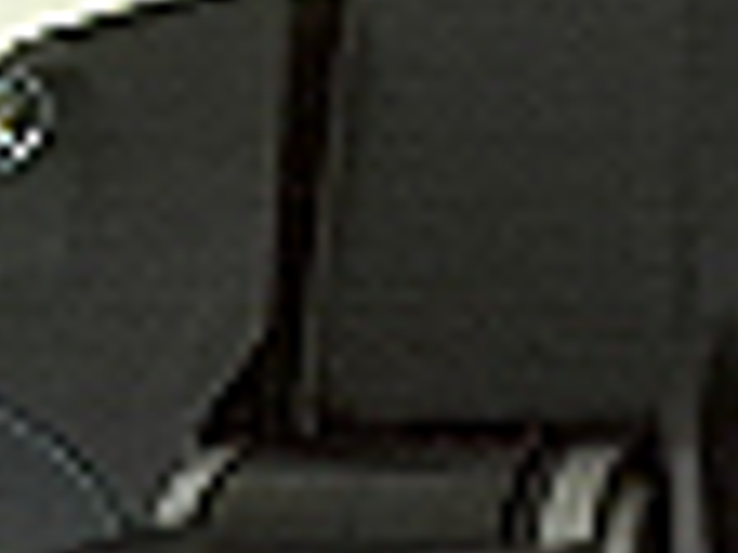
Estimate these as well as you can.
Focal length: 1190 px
Prompt: Depth comparison between the spot at pixel (639,454) and the spot at pixel (125,520): which is farther?
Response: the spot at pixel (125,520)

Prompt: I'm trying to tell which is farther from the camera, the spot at pixel (652,533) or the spot at pixel (59,296).
Response: the spot at pixel (59,296)

Prompt: Tell me how far it is between the spot at pixel (112,151) and the spot at pixel (46,59).
Response: about 7.9 cm

Prompt: Measure the straight-line distance from the spot at pixel (639,454) to the spot at pixel (59,296).
Response: about 33.3 cm

Prompt: Is the spot at pixel (665,493) further back in the scene than the spot at pixel (46,59)? Answer yes or no.
Response: no

Prompt: Let me know the depth of the spot at pixel (112,151).
Response: about 61.5 cm

